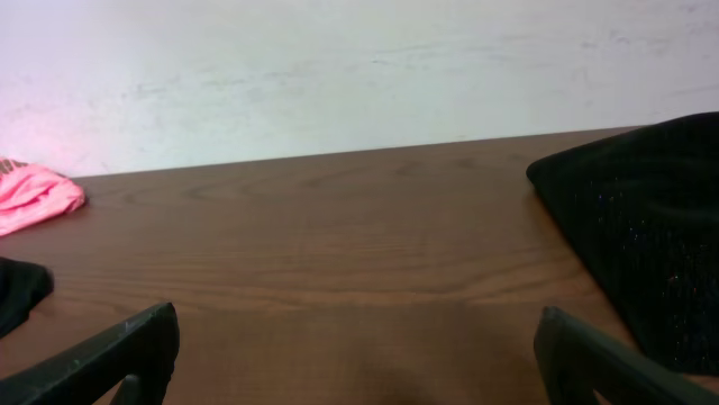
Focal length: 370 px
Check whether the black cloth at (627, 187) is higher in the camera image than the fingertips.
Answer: Yes.
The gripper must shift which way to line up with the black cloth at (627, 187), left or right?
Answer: Right.
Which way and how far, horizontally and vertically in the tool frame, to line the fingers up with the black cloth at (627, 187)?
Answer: Right 24.5 cm, down 5.4 cm.
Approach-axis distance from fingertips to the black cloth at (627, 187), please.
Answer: 23.4 cm.
